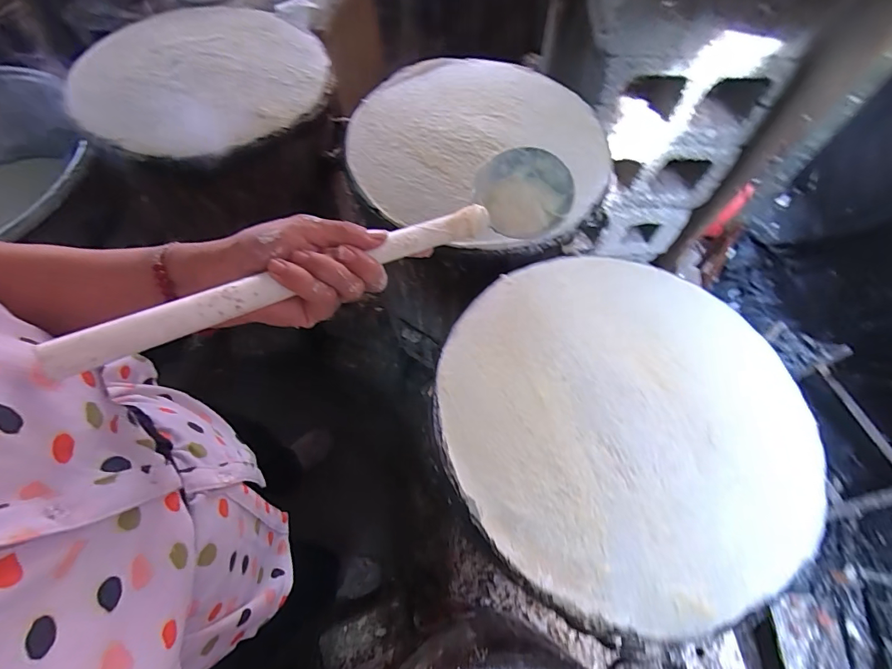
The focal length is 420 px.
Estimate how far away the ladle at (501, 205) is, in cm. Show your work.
Edges: (54, 378), (567, 168)
Physical size ≈ 40.8 cm
Apparent size = √((567 − 54)² + (378 − 168)²) = 554 px
Distance = focal length × physical size ÷ apparent size = 420 × 40.8 ÷ 554 = 30.9 cm
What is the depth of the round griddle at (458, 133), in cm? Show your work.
Edges: (344, 154), (610, 154)
Physical size ≈ 39.5 cm
Apparent size = 610 − 344 = 266 px
Distance = focal length × physical size ÷ apparent size = 420 × 39.5 ÷ 266 = 62.4 cm
